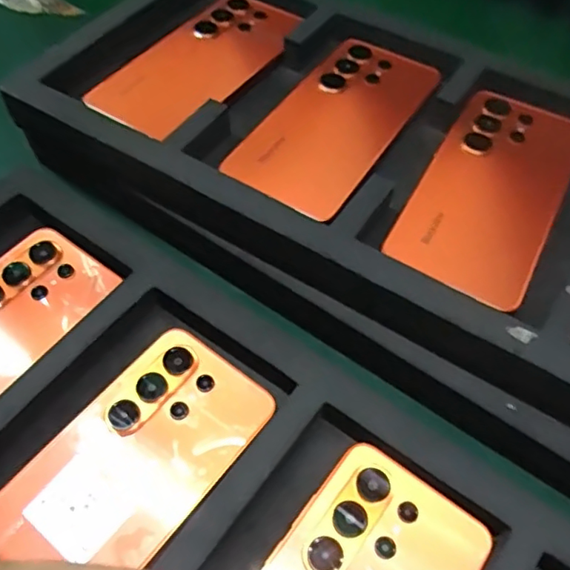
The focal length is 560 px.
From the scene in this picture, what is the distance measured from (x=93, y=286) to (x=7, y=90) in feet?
0.484

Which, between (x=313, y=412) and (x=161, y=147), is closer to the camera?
(x=313, y=412)

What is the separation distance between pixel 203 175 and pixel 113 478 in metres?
0.171

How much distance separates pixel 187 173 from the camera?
32.3cm

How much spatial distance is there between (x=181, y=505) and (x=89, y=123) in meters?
0.231

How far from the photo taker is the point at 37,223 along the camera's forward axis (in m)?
0.352

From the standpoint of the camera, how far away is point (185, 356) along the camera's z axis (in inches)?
11.95

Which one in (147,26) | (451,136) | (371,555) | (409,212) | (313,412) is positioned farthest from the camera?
(147,26)

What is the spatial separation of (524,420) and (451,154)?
169mm

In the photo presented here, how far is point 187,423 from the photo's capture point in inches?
11.22

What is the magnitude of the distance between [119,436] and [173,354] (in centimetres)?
5.1

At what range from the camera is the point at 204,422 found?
0.939ft

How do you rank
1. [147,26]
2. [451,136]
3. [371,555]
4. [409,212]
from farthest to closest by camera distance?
[147,26], [451,136], [409,212], [371,555]

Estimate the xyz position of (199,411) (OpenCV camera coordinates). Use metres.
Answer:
(-0.045, 0.066, 0.290)

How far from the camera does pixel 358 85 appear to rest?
39.9cm

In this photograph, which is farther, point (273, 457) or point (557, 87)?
point (557, 87)

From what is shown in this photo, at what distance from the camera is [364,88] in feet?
1.308

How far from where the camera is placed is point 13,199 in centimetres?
34.9

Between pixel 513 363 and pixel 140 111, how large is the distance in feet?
0.952

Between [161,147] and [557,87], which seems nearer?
[161,147]

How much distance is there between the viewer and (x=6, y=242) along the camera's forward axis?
0.347 m

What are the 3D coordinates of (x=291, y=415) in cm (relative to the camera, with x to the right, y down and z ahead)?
(0.3, 6.5, 27.8)

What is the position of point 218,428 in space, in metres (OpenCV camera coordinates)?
(-0.034, 0.074, 0.284)
